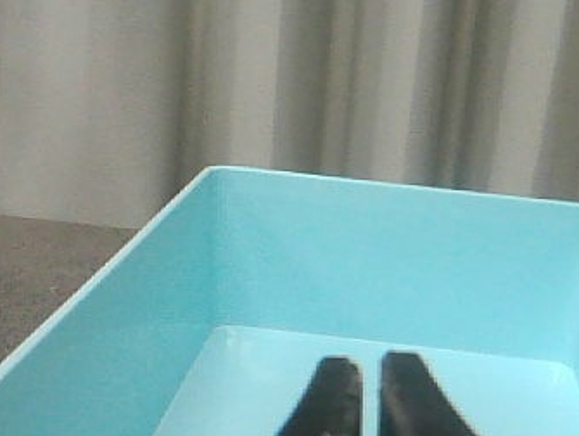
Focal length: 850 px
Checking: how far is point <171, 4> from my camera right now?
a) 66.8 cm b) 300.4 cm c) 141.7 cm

a)

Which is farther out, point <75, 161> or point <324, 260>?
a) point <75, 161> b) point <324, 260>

a)

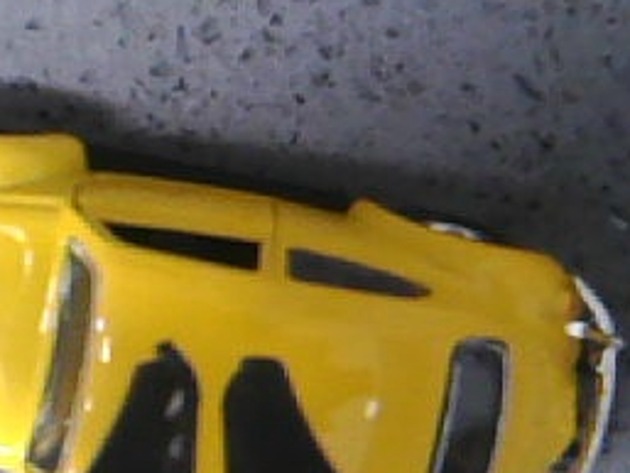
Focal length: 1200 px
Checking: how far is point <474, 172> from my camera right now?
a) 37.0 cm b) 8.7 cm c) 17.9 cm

c)

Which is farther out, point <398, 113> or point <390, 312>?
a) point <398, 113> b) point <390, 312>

a)

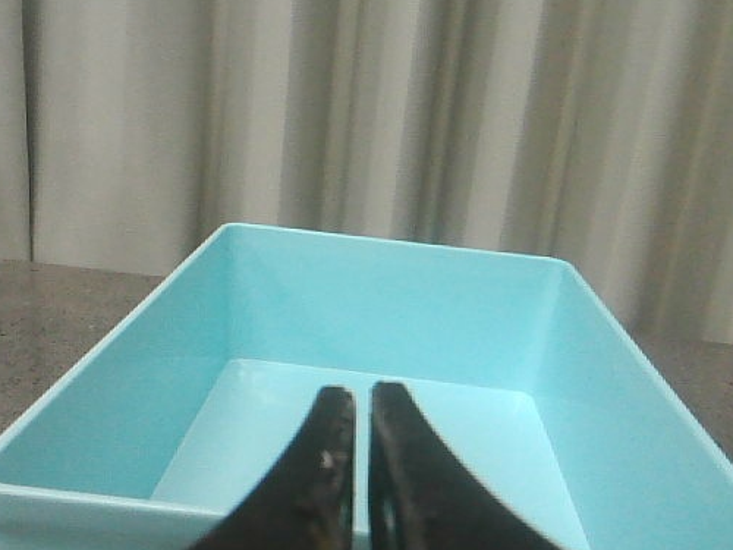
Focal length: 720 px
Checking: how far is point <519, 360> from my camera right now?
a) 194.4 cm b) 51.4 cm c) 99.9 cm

b)

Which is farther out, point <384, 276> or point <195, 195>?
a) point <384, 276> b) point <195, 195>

b)

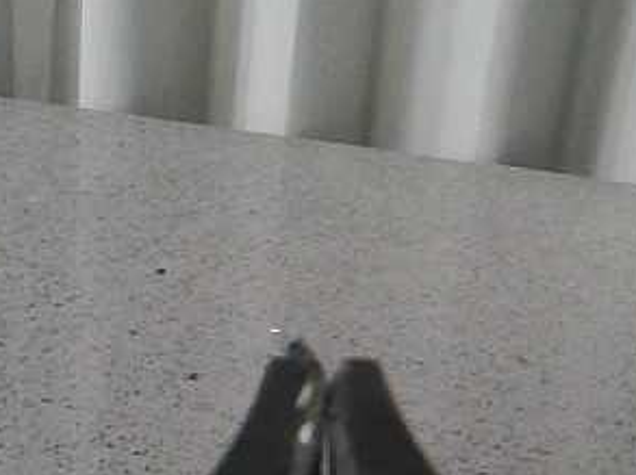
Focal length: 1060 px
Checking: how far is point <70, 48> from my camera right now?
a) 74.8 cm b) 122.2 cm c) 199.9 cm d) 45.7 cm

a)

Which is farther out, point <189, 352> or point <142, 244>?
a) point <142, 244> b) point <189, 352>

a)

